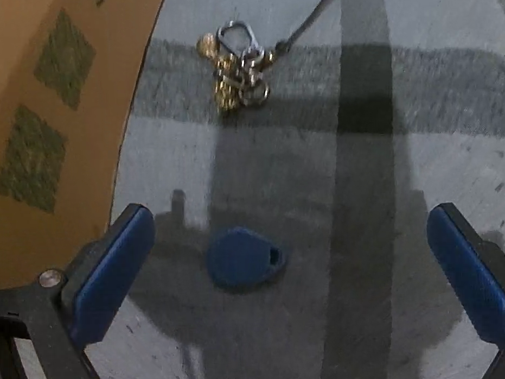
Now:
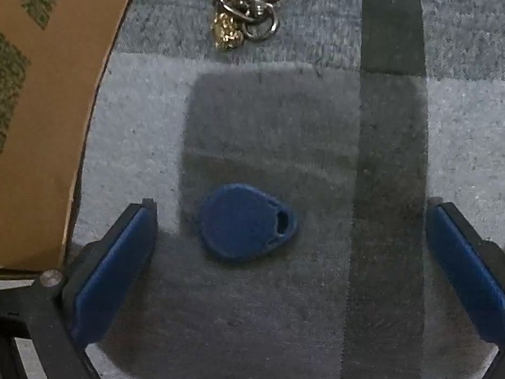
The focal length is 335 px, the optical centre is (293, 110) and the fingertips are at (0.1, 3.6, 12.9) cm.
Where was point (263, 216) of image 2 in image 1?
[259, 252]
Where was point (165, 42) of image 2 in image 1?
[174, 108]
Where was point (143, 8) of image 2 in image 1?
[153, 76]
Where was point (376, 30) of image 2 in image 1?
[352, 94]
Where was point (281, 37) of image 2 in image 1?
[271, 103]
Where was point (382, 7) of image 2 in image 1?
[357, 72]
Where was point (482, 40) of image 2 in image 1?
[446, 97]
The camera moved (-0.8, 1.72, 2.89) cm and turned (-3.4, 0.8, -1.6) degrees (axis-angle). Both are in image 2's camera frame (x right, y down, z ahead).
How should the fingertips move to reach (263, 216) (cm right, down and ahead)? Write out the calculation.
Same point in image 1: (259, 252)
Lens distortion: too large to triangulate
Estimated depth ≈ 10.3 cm
Right of the camera = (x - centre x) · depth / focal length = (263 - 293) · 10.3 / 335 = -0.9 cm
Down from the camera = (y - centre y) · depth / focal length = (216 - 110) · 10.3 / 335 = 3.3 cm
From the fingertips = (right, down, depth) - fingertips = (-0.9, 3.3, 10.3) - (0.1, 3.6, 12.9) = (-1.0, -0.3, -2.6) cm
If I closed now, would that point be between the fingertips? yes
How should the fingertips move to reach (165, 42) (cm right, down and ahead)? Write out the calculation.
Same point in image 1: (174, 108)
Lens distortion: too large to triangulate
Estimated depth ≈ 13.9 cm
Right of the camera ≈ -5.7 cm
Down from the camera ≈ -3.0 cm
From the fingertips = (right, down, depth) - fingertips = (-5.7, -3.0, 13.9) - (0.1, 3.6, 12.9) = (-5.8, -6.6, 1.0) cm
If I closed now, would that point be between the fingertips? no
